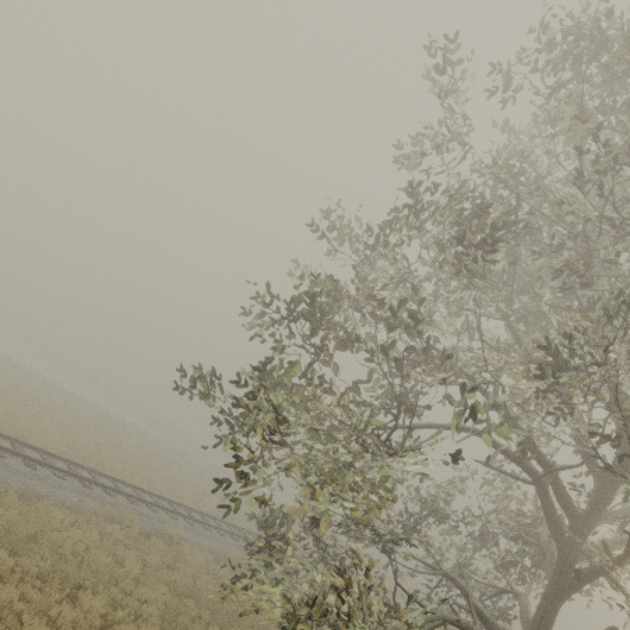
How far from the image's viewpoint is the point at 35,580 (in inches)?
359

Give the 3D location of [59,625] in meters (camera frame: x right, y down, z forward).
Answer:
(-4.92, 5.99, 8.00)

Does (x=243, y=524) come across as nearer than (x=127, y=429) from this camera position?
Yes

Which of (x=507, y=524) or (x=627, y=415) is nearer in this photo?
(x=627, y=415)

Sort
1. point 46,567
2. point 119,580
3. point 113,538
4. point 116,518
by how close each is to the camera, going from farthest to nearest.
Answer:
point 116,518
point 113,538
point 119,580
point 46,567

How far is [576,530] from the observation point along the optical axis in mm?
8439

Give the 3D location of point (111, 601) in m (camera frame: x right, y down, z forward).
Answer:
(-5.00, 7.05, 10.26)

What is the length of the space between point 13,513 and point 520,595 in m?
12.5

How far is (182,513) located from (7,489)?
8321 millimetres

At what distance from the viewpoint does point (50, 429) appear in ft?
75.3

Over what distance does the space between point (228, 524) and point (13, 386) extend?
17.3m

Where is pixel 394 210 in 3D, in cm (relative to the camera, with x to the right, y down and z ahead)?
(139, -177, 801)

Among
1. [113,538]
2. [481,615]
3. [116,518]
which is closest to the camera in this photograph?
[481,615]

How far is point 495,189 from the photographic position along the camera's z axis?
415 inches

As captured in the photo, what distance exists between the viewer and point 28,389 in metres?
29.6

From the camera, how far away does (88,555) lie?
10.8 meters

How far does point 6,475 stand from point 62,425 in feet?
42.9

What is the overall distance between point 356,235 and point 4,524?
1115 centimetres

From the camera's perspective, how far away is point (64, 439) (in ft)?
71.2

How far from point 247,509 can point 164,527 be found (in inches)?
725

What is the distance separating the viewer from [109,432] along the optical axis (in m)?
32.4

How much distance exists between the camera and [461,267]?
6.85 m

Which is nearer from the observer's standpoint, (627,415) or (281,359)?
(627,415)
